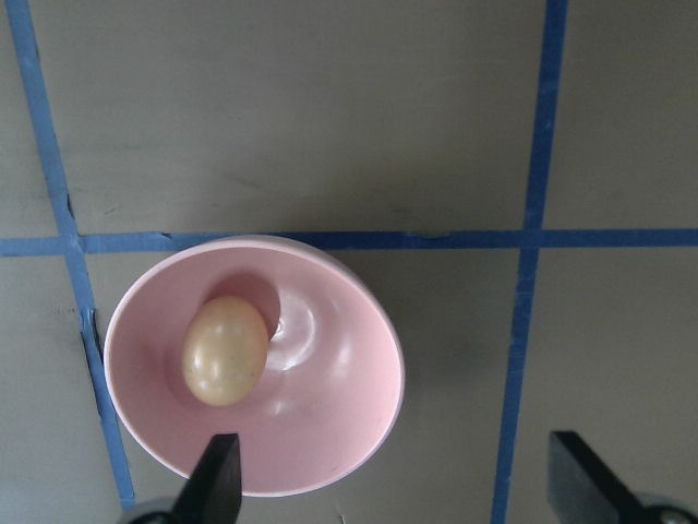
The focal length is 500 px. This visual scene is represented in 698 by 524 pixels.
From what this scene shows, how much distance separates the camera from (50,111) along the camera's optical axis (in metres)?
0.240

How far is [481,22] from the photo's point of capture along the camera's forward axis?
225mm

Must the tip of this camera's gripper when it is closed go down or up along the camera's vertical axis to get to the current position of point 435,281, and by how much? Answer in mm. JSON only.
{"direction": "up", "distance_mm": 48}

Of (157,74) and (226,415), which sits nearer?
(157,74)

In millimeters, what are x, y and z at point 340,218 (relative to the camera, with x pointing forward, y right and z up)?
(258, -7, 22)

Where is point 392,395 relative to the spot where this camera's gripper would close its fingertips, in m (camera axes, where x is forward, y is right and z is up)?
(0.076, 0.006, -0.005)

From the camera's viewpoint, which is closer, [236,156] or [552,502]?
[552,502]

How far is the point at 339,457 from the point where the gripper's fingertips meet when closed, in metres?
0.101

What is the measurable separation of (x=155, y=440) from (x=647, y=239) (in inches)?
10.53

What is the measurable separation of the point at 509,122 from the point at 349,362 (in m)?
0.145

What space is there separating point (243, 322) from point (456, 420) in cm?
14.3

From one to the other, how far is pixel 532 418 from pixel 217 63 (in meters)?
0.260

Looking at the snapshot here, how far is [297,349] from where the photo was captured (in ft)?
0.911

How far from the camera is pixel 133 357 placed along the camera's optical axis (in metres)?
0.239

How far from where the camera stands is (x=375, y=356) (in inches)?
9.75

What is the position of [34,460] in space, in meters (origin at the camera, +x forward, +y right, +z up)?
(0.314, -0.200, -0.125)

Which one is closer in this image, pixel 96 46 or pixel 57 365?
pixel 96 46

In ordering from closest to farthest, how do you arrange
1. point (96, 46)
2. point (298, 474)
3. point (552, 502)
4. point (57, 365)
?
point (552, 502), point (96, 46), point (298, 474), point (57, 365)

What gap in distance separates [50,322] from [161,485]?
125 mm

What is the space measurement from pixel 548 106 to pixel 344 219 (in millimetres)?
111

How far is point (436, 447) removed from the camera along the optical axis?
30.9cm

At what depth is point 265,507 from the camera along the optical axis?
0.328m

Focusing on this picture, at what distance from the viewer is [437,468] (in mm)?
315

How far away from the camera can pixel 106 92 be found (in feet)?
0.776

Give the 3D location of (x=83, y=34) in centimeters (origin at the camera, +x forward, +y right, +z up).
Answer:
(22.8, -12.3, 10.3)

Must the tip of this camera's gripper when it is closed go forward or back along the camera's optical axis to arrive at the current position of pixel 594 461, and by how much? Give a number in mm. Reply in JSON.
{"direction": "back", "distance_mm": 35}

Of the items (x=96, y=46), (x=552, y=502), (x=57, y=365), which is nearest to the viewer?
(x=552, y=502)
